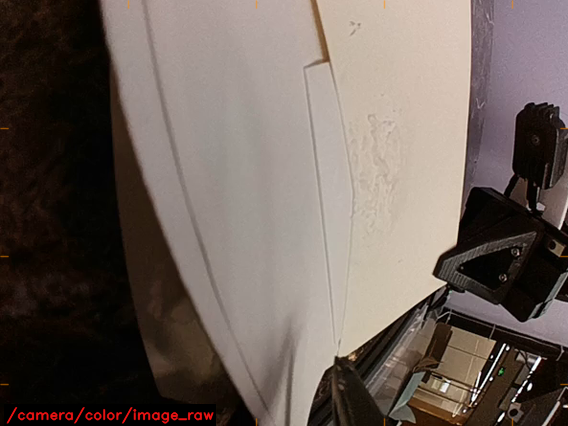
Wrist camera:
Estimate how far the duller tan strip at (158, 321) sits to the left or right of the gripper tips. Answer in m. left: 0.034
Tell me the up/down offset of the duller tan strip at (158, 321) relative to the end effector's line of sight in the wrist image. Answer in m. up: 0.034
